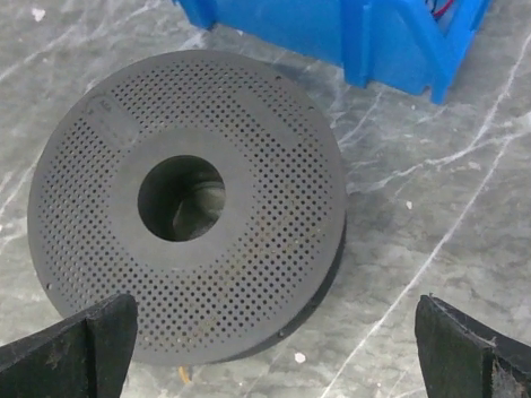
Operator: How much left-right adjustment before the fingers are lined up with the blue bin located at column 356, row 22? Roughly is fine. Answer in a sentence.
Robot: The side offset from the fingertips to the blue bin works out to 0.04 meters right.
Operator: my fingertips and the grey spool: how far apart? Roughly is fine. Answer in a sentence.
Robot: Distance from the claw tips to the grey spool is estimated at 0.23 meters.
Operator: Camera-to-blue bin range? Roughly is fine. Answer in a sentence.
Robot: The blue bin appears at a camera distance of 0.29 meters.
